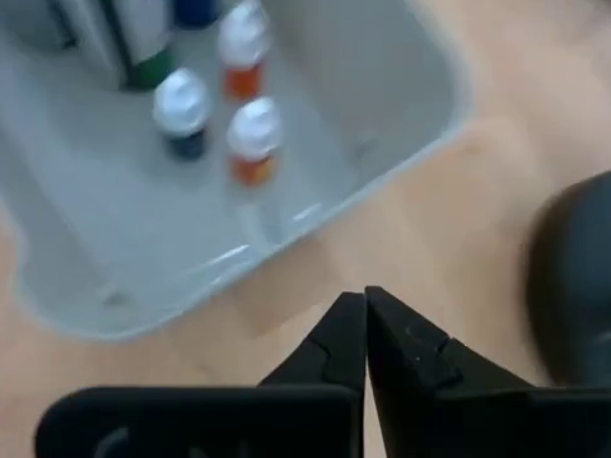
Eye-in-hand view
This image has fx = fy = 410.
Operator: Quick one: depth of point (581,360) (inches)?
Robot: 7.2 inches.
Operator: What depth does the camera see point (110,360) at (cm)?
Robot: 16.1 centimeters.
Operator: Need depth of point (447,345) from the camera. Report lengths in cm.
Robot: 6.8 centimeters.
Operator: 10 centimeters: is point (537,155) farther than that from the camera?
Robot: Yes.
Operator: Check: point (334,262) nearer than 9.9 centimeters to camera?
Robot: No.
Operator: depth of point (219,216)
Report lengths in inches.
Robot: 7.2 inches.
